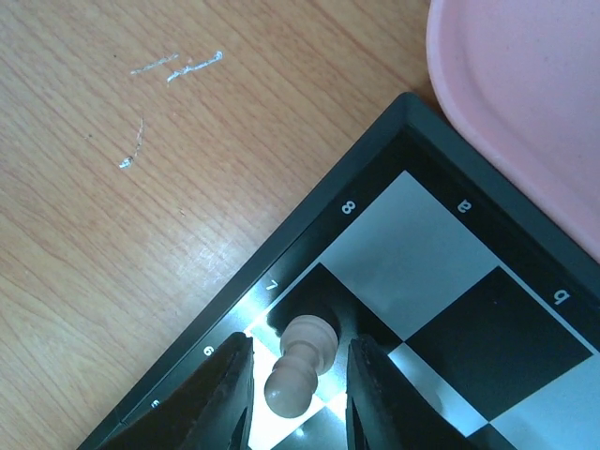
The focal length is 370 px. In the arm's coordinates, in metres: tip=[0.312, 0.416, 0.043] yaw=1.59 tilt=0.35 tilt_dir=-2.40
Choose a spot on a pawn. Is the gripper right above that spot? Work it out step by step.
Pawn: at (309, 342)
Going straight down, the gripper lands at: (304, 354)
Error right in the picture ≈ 0.001 m
Error up in the picture ≈ 0.003 m
Picture right, in the arm's axes = (cos(yaw), sin(yaw)) = (cos(1.59), sin(1.59)) = (-0.019, 1.000)
Picture up, in the arm's axes = (-sin(yaw), cos(yaw)) = (-1.000, -0.019)
Move = error right × picture right + error up × picture up = 0.001 × (-0.019, 1.000) + 0.003 × (-1.000, -0.019) = (-0.003, 0.001) m
Goal = tip + move = (0.312, 0.416) + (-0.003, 0.001) = (0.309, 0.417) m
Length of the move = √((-0.003)² + 0.001²) = 0.003 m
Lined up (within 0.02 m)? 0.003 < 0.02, so yes
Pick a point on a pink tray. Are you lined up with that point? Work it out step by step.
Pink tray: at (513, 63)
Going straight down, the gripper lands at: (304, 354)
Error right in the picture ≈ 0.047 m
Error up in the picture ≈ 0.074 m
Picture right, in the arm's axes = (cos(yaw), sin(yaw)) = (cos(1.59), sin(1.59)) = (-0.019, 1.000)
Picture up, in the arm's axes = (-sin(yaw), cos(yaw)) = (-1.000, -0.019)
Move = error right × picture right + error up × picture up = 0.047 × (-0.019, 1.000) + 0.074 × (-1.000, -0.019) = (-0.075, 0.046) m
Goal = tip + move = (0.312, 0.416) + (-0.075, 0.046) = (0.237, 0.462) m
Length of the move = √((-0.075)² + 0.046²) = 0.088 m
Lined up (within 0.02 m)? 0.088 ≥ 0.02, so no
